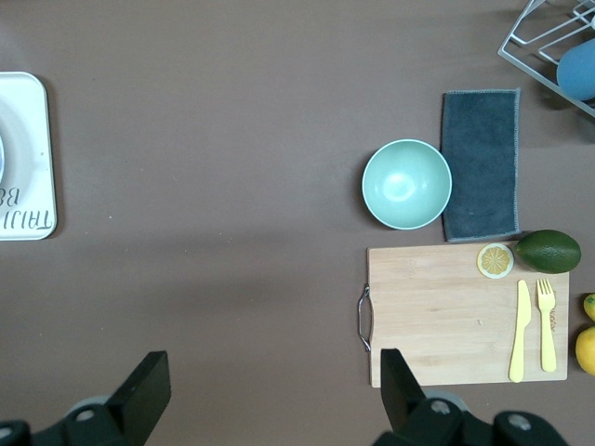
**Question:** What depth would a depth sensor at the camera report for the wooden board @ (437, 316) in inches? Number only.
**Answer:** 23.2

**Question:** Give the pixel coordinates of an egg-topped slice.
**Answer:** not in the image

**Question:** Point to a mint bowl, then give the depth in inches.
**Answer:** (406, 184), 22.5 in

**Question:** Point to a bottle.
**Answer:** bottle not found

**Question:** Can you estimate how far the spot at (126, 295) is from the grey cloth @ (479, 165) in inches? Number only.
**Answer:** 24.3

